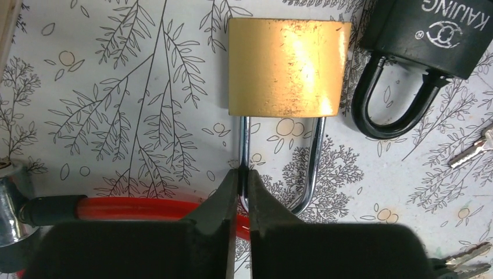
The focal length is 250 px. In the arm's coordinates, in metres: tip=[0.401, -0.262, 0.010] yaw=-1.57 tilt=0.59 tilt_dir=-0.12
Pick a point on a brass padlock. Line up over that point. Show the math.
Brass padlock: pixel (288, 52)
Where the gripper would land: (243, 172)
Gap right in the picture: about 0.018 m
Gap up in the picture: about 0.067 m
Picture right, in the arm's axes = (cos(yaw), sin(yaw)) = (cos(-1.57), sin(-1.57)) = (0.001, -1.000)
Picture up, in the arm's axes = (-sin(yaw), cos(yaw)) = (1.000, 0.001)
Move = gap right * picture right + gap up * picture up = 0.018 * (0.001, -1.000) + 0.067 * (1.000, 0.001) = (0.067, -0.018) m
Goal = tip + move = (0.401, -0.262) + (0.067, -0.018) = (0.468, -0.280) m
Distance to move = sqrt(0.067^2 + (-0.018)^2) = 0.069 m
Lined up to begin with (within 0.02 m)? 0.069 >= 0.02, so no
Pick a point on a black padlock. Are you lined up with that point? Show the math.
Black padlock: pixel (430, 33)
Where the gripper would land: (243, 172)
Gap right in the picture: about 0.077 m
Gap up in the picture: about 0.075 m
Picture right, in the arm's axes = (cos(yaw), sin(yaw)) = (cos(-1.57), sin(-1.57)) = (0.001, -1.000)
Picture up, in the arm's axes = (-sin(yaw), cos(yaw)) = (1.000, 0.001)
Move = gap right * picture right + gap up * picture up = 0.077 * (0.001, -1.000) + 0.075 * (1.000, 0.001) = (0.075, -0.077) m
Goal = tip + move = (0.401, -0.262) + (0.075, -0.077) = (0.476, -0.339) m
Distance to move = sqrt(0.075^2 + (-0.077)^2) = 0.107 m
Lined up (within 0.02 m)? 0.107 >= 0.02, so no
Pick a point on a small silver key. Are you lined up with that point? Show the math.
Small silver key: pixel (481, 145)
Where the gripper would land: (243, 172)
Gap right in the picture: about 0.148 m
Gap up in the picture: about 0.015 m
Picture right, in the arm's axes = (cos(yaw), sin(yaw)) = (cos(-1.57), sin(-1.57)) = (0.001, -1.000)
Picture up, in the arm's axes = (-sin(yaw), cos(yaw)) = (1.000, 0.001)
Move = gap right * picture right + gap up * picture up = 0.148 * (0.001, -1.000) + 0.015 * (1.000, 0.001) = (0.015, -0.148) m
Goal = tip + move = (0.401, -0.262) + (0.015, -0.148) = (0.416, -0.410) m
Distance to move = sqrt(0.015^2 + (-0.148)^2) = 0.149 m
Lined up (within 0.02 m)? 0.149 >= 0.02, so no
